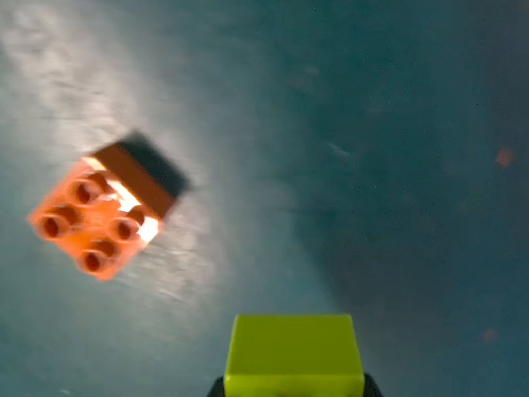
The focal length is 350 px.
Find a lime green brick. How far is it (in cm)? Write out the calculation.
Pixel: (294, 379)
Opposite edges: (224, 377), (363, 377)
Apparent size = 363 − 224 = 139 px
True size ≈ 3.2 cm
Depth = focal length × true size / apparent size = 350 × 3.2 / 139 = 8.1 cm
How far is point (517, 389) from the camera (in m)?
0.177
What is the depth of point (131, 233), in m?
0.122
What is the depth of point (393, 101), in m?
0.127
